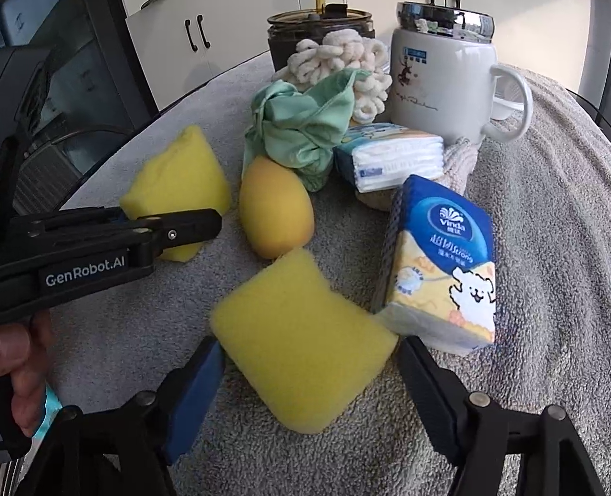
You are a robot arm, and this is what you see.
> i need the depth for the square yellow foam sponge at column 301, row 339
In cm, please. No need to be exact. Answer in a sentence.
The z-distance from the camera to the square yellow foam sponge at column 301, row 339 is 10cm.
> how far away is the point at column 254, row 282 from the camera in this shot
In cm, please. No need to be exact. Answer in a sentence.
The point at column 254, row 282 is at a depth of 12cm.
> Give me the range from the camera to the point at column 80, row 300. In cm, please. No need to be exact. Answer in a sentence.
The point at column 80, row 300 has a depth from the camera of 17cm.
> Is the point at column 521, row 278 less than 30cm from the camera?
yes
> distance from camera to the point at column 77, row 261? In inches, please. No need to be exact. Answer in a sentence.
The camera is separated from the point at column 77, row 261 by 3in.
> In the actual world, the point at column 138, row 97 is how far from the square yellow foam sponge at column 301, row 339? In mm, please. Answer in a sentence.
Between the point at column 138, row 97 and the square yellow foam sponge at column 301, row 339, the distance is 1388mm.
